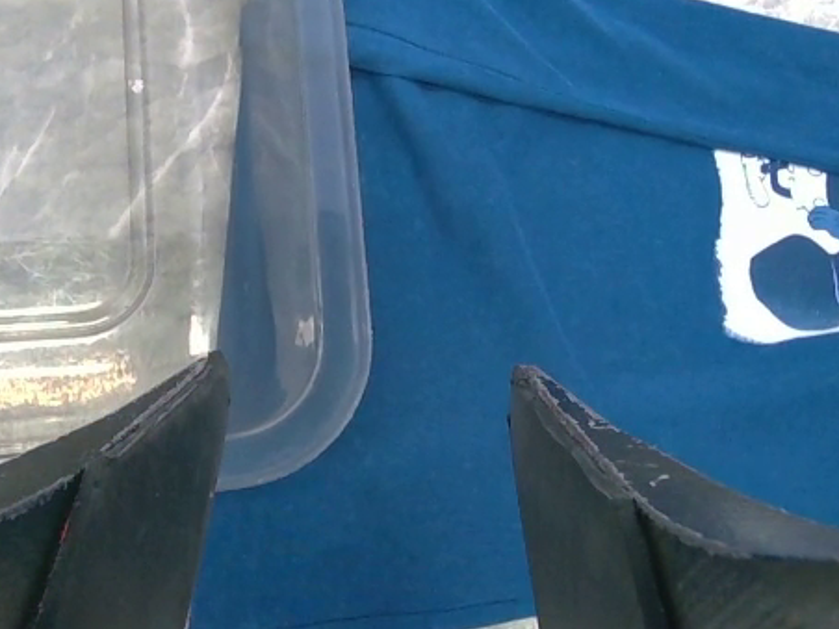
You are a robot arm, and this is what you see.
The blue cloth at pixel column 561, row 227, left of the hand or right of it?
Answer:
right
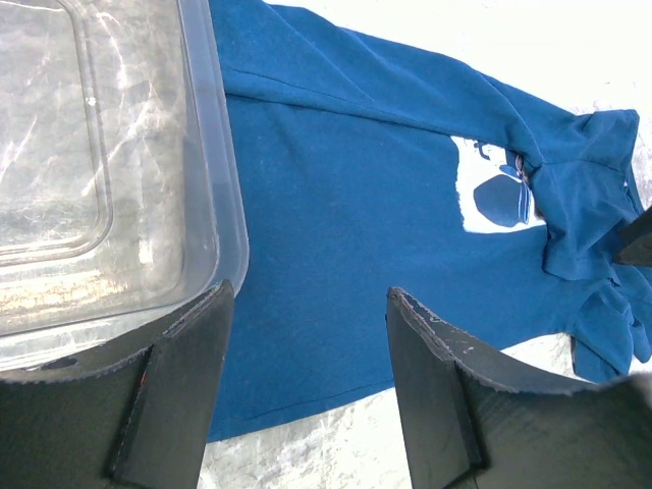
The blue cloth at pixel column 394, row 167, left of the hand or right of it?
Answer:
right
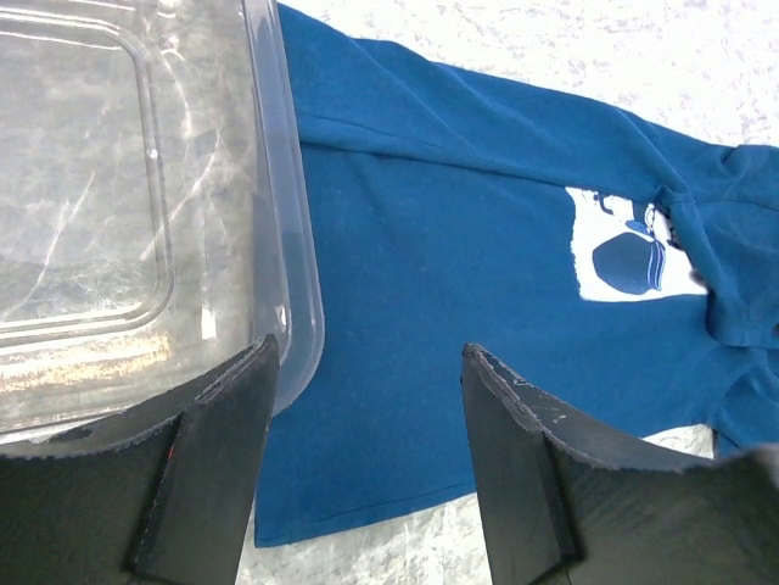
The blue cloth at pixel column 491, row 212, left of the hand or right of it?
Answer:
right
